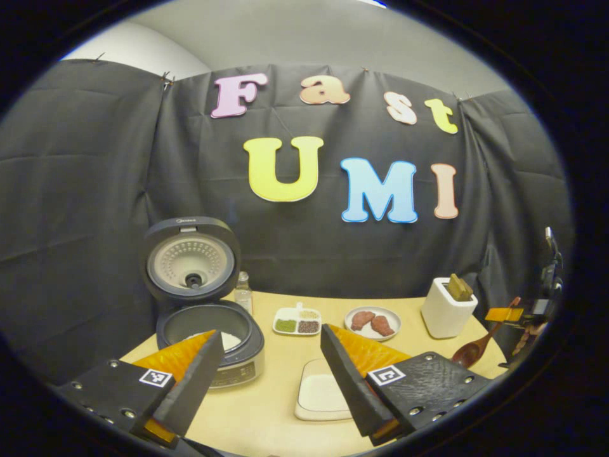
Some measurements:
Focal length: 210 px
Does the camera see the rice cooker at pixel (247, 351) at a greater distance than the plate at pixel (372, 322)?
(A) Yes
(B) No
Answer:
B
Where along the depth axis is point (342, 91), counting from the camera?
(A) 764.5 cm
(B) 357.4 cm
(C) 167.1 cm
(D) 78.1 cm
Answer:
D
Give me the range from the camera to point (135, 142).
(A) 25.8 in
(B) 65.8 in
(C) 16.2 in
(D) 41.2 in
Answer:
A
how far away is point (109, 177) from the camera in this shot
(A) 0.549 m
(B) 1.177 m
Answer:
A
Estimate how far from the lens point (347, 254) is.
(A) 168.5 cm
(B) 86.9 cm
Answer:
B
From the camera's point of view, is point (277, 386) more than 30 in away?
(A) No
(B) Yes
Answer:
A
